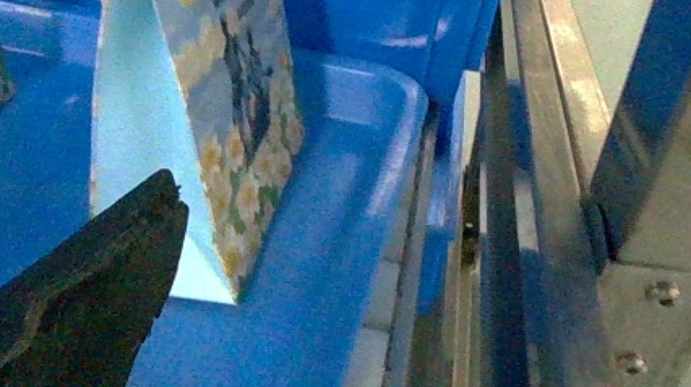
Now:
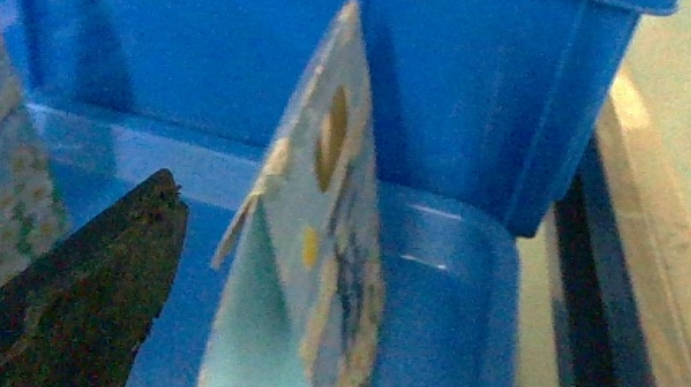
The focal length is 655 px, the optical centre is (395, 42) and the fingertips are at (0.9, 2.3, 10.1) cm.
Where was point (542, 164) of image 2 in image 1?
[449, 18]
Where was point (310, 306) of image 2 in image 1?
[187, 38]
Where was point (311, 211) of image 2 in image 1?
out of view
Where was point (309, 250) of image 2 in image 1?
out of view
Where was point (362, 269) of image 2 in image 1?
[264, 80]
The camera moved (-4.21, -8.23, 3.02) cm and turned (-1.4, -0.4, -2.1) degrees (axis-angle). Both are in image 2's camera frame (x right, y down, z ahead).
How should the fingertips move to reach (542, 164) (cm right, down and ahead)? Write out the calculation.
Match in image 1: (449, 18)
Lens distortion: small
Corrected for the turn = (449, 18) rotated by (1.4, 0.4, 2.1) degrees = (455, 4)
Shift in y = 4 − 164 = -160 px
Pixels from centre = 4 − 42 = -38 px
Depth = (focal length × move down − pixels from centre × move ahead) / shift = (655 × (-8.23) − (-38) × 3.02) / (-160) = (-5390.65 − (-114.76)) / (-160) = -5275.89 / (-160) = 33.0 cm
Right of the camera = (x − centre x) × depth / focal length = (542 − 395) × 33.0 / 655 = 7.4 cm
Down from the camera = (y − centre y) × depth / focal length = (164 − 42) × 33.0 / 655 = 6.1 cm
Offset = (right, down, depth) − fingertips = (7.4, 6.1, 33.0) − (0.9, 2.3, 10.1) = (6.5, 3.8, 22.9) cm
If I closed now, would that point be between the fingertips? no
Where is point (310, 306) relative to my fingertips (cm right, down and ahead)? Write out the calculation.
Match in image 1: (187, 38)
Lens distortion: small
Corrected for the turn = (187, 38) rotated by (1.4, 0.4, 2.1) degrees = (192, 14)
Shift in y = 14 − 306 = -292 px
Pixels from centre = 14 − 42 = -28 px
Depth = (focal length × move down − pixels from centre × move ahead) / shift = (655 × (-8.23) − (-28) × 3.02) / (-292) = (-5390.65 − (-84.56)) / (-292) = -5306.09 / (-292) = 18.2 cm
Right of the camera = (x − centre x) × depth / focal length = (310 − 395) × 18.2 / 655 = -2.4 cm
Down from the camera = (y − centre y) × depth / focal length = (306 − 42) × 18.2 / 655 = 7.3 cm
Offset = (right, down, depth) − fingertips = (-2.4, 7.3, 18.2) − (0.9, 2.3, 10.1) = (-3.3, 5.0, 8.1) cm
If I closed now, would that point be between the fingertips? no
